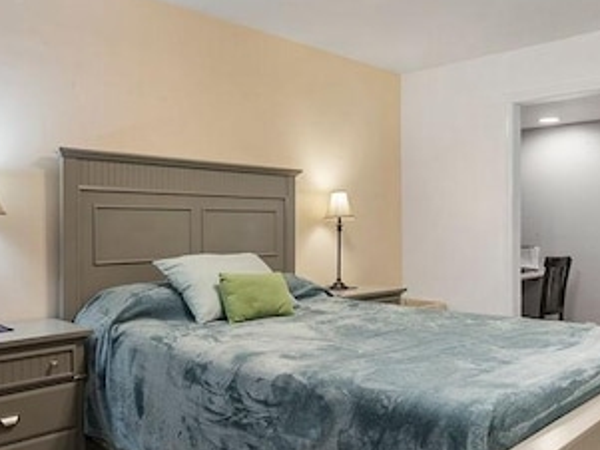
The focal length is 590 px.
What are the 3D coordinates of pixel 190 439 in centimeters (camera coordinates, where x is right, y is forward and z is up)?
(-39, 205, -75)

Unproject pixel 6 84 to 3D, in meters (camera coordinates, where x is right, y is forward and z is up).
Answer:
(-1.39, 2.71, 0.66)

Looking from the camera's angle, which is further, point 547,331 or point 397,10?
point 397,10

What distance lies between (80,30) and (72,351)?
1.63m

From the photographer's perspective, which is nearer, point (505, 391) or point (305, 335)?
point (505, 391)

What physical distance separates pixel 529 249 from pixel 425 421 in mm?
5278

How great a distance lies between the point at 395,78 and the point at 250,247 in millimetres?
2216

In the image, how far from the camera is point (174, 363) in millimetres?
2172

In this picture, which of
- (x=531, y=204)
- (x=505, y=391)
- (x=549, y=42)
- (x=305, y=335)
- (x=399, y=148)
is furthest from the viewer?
(x=531, y=204)

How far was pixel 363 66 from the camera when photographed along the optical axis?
4697 mm

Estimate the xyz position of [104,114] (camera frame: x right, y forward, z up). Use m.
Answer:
(-1.04, 3.09, 0.59)

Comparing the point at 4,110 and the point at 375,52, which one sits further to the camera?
the point at 375,52

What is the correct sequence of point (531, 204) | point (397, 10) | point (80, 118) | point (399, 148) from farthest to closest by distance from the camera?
point (531, 204) → point (399, 148) → point (397, 10) → point (80, 118)

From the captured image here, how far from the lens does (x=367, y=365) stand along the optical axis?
1.87 m

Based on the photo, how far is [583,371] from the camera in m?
1.90

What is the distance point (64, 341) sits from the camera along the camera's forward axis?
2.48 meters

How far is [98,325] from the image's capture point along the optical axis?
260cm

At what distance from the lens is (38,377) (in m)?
2.39

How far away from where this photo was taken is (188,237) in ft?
11.0

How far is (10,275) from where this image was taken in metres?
2.74

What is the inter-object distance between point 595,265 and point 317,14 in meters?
3.94

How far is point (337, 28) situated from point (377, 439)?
295 centimetres

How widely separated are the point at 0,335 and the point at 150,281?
899mm
